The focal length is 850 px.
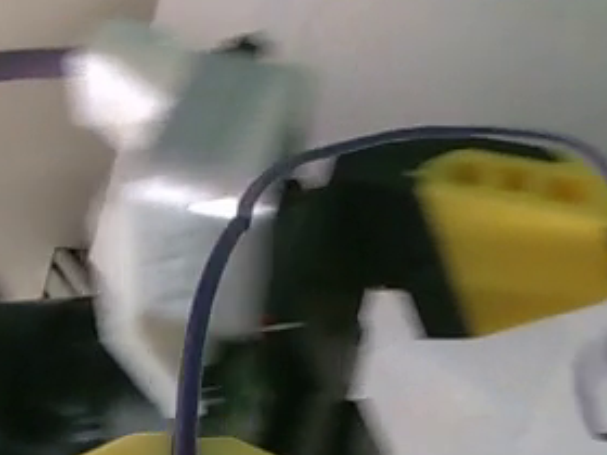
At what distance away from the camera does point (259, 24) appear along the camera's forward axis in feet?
1.687

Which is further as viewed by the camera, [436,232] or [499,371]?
[499,371]

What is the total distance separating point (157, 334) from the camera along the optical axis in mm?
167

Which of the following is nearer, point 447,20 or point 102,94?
point 102,94

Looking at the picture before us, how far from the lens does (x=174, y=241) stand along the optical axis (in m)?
0.151

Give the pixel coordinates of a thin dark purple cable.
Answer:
(425, 133)

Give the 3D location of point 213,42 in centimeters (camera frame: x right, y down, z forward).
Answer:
(-5.9, -12.2, 55.5)

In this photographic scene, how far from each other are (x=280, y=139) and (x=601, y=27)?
218mm

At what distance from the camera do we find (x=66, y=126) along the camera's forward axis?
680mm

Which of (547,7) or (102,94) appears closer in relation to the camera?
(102,94)

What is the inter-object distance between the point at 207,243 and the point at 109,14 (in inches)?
22.01

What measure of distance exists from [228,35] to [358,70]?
0.134m

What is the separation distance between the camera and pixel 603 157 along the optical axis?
322 mm

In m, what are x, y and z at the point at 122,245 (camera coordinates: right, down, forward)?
(-0.033, 0.003, 0.153)

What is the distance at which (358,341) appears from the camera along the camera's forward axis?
0.764ft

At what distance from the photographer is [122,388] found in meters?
0.210

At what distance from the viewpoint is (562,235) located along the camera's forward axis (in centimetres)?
22.0

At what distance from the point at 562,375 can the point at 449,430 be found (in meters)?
0.059
